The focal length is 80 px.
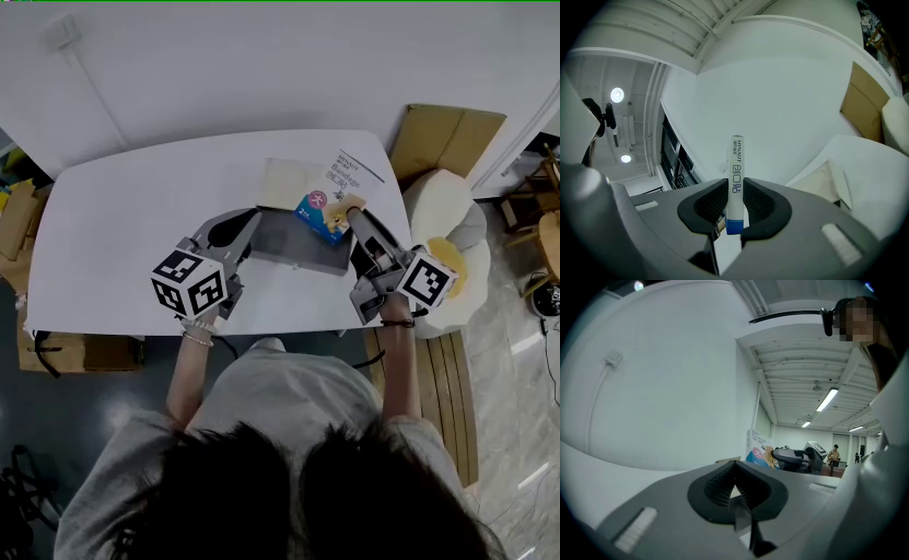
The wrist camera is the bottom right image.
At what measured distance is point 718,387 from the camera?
81.7 centimetres

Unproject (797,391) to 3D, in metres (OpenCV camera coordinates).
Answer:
(1.846, -0.823, 2.029)

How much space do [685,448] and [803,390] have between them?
9.286ft

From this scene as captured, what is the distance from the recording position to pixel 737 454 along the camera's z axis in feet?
4.27

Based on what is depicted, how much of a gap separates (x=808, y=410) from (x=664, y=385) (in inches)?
163.64

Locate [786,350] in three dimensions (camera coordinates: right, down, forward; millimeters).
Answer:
(944, -1252, 1057)

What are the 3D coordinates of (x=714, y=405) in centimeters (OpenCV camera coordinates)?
(-19.9, -14.2, 80.2)

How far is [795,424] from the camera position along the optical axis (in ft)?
14.12

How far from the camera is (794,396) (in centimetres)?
224.5

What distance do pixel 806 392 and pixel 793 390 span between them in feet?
1.38

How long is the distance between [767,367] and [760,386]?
1.543ft

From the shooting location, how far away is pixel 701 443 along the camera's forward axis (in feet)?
2.28

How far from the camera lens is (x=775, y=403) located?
3.01m

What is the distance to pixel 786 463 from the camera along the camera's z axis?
176 millimetres

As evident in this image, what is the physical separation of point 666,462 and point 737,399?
1.05 metres

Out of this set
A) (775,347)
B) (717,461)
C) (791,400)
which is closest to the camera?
(717,461)

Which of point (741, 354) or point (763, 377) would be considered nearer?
point (741, 354)

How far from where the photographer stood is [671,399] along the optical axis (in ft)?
1.52

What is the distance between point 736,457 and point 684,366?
133.2 cm

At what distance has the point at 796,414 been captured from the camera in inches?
131.34

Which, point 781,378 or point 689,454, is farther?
point 781,378

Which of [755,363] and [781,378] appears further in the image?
[781,378]

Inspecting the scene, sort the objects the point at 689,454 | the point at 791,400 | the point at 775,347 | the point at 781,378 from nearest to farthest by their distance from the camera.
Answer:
1. the point at 689,454
2. the point at 775,347
3. the point at 781,378
4. the point at 791,400
